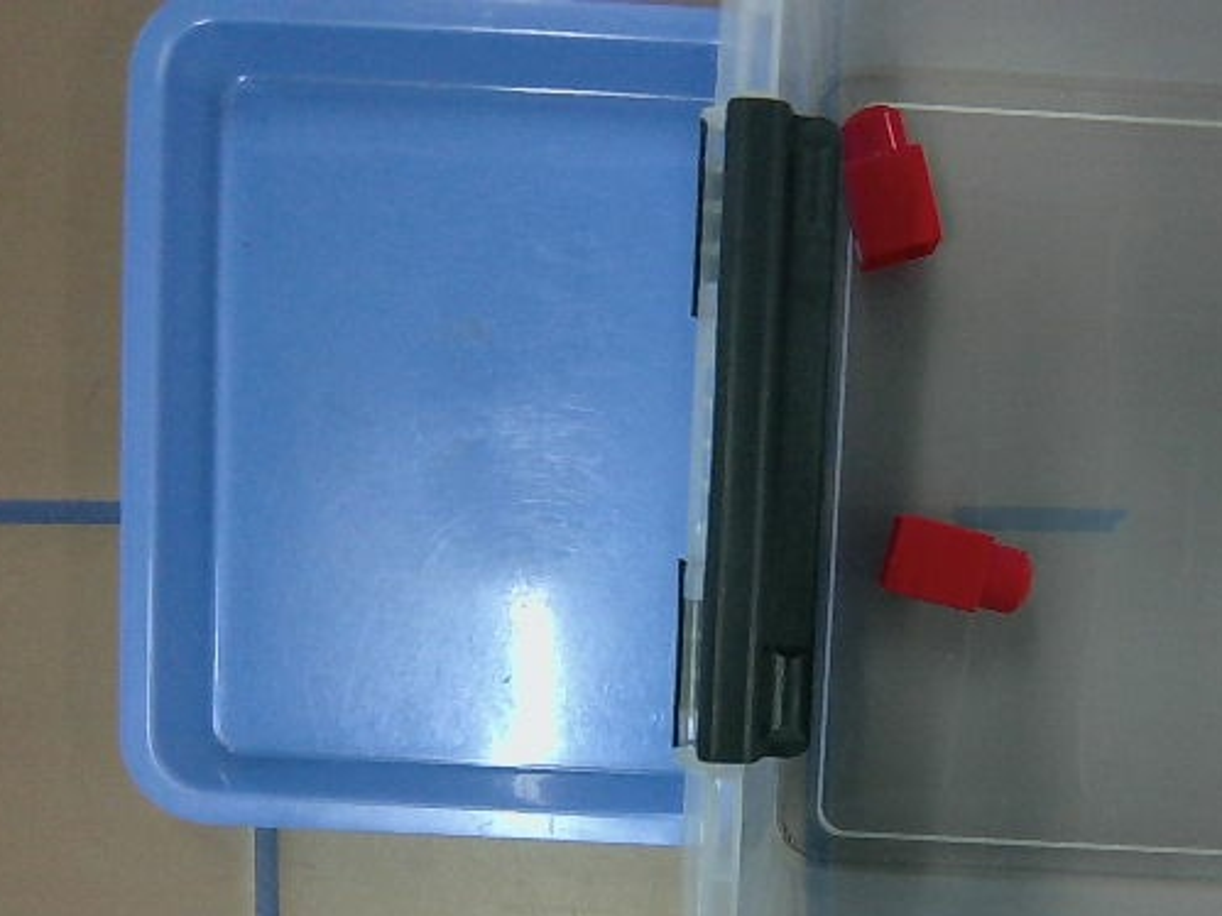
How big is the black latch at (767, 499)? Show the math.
Physical size ≈ 17.9 cm
Edges: (753, 762), (790, 109)
Size in the image = √((790 - 753)² + (762 - 109)²) = 654 px
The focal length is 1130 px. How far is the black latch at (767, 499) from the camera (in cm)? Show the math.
Distance from the camera = focal length × physical size / size in the image = 1130 × 17.9 / 654 = 30.9 cm
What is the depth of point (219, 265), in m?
0.48
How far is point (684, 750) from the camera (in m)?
0.32
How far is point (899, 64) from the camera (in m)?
0.47
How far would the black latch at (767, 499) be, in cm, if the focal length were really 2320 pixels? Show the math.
Distance from the camera = focal length × physical size / size in the image = 2320 × 17.9 / 654 = 63.5 cm
